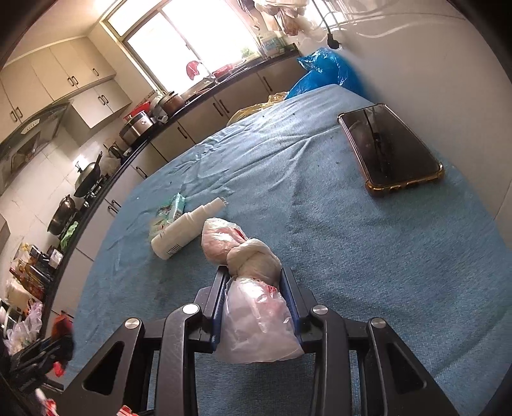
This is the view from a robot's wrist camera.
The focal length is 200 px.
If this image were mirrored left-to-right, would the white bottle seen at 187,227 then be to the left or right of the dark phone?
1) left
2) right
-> 2
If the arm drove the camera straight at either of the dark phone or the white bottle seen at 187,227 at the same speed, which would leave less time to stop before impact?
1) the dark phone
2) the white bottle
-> 1
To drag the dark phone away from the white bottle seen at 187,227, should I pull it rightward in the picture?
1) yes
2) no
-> 1
